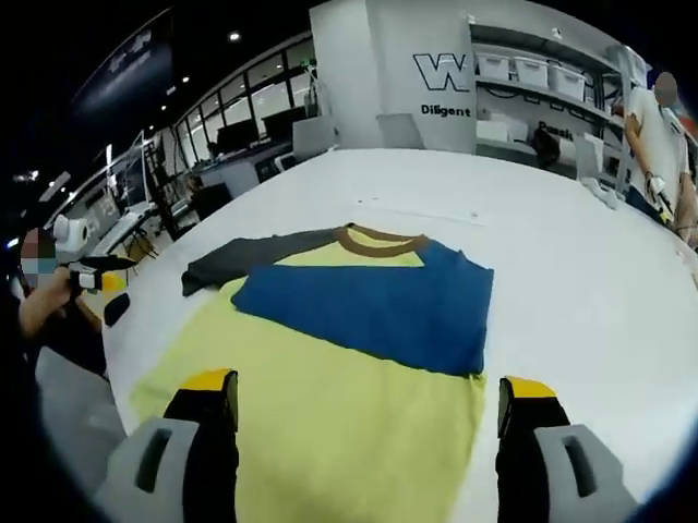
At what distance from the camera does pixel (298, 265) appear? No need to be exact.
approximately 32 centimetres

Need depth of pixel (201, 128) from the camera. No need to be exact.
approximately 364 centimetres

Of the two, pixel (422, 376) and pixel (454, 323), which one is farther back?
pixel (454, 323)

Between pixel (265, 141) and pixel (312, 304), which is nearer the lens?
pixel (312, 304)

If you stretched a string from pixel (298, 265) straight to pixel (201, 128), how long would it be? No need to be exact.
approximately 604 centimetres

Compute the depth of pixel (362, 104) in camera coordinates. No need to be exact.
approximately 194 centimetres

